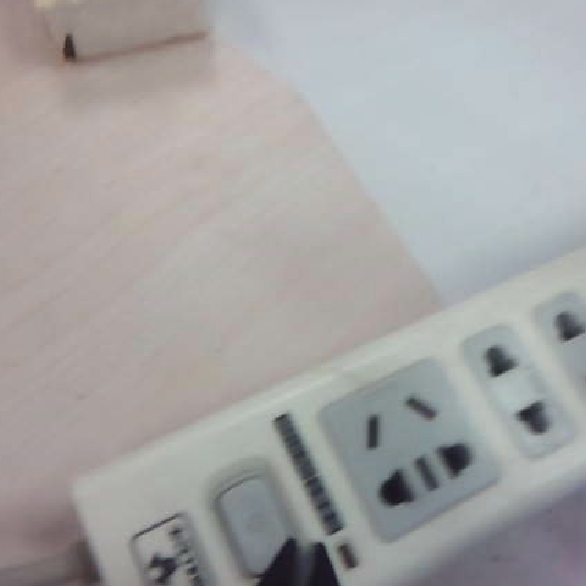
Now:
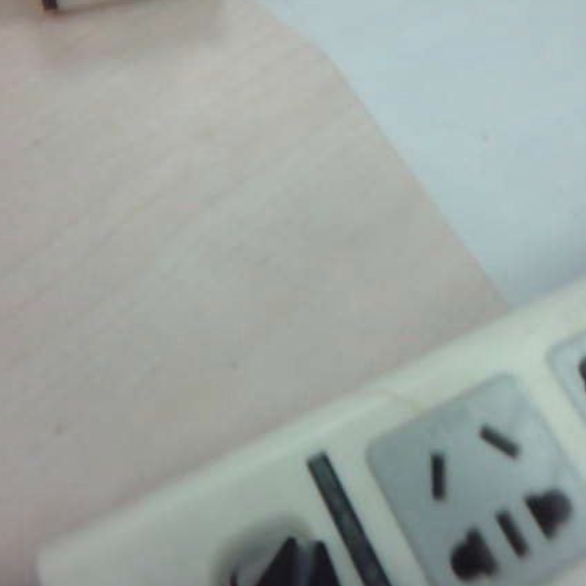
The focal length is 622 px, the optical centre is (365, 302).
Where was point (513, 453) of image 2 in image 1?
[431, 416]
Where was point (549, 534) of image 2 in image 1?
[456, 474]
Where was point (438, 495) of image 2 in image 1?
[372, 445]
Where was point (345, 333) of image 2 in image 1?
[311, 328]
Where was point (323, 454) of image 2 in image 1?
[286, 415]
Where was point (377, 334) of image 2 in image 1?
[337, 329]
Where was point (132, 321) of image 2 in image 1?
[137, 316]
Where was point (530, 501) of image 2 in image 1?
[441, 450]
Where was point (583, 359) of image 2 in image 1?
[490, 348]
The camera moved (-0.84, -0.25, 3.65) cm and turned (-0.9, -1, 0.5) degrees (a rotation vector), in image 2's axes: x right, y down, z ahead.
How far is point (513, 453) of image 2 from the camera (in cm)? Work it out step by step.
Match in image 1: (431, 416)
Lens distortion: small
Corrected for the turn = (431, 416) rotated by (0.9, 1, -0.5) degrees = (443, 406)
Disparity in x = 443 - 513 = -70 px
Pixels from centre = 443 - 365 = 78 px
Depth = (focal length · move right - pixels from centre · move ahead) / disparity = (622 · (-0.84) - 78 · 3.65) / (-70) = (-522.48 - 284.7) / (-70) = -807.18 / (-70) = 11.5 cm
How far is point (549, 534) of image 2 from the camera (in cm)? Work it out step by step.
Match in image 1: (456, 474)
Lens distortion: small
Corrected for the turn = (456, 474) rotated by (0.9, 1, -0.5) degrees = (468, 463)
Disparity in x = 468 - 549 = -81 px
Pixels from centre = 468 - 365 = 103 px
Depth = (focal length · move right - pixels from centre · move ahead) / disparity = (622 · (-0.84) - 103 · 3.65) / (-81) = (-522.48 - 375.95) / (-81) = -898.43 / (-81) = 11.1 cm
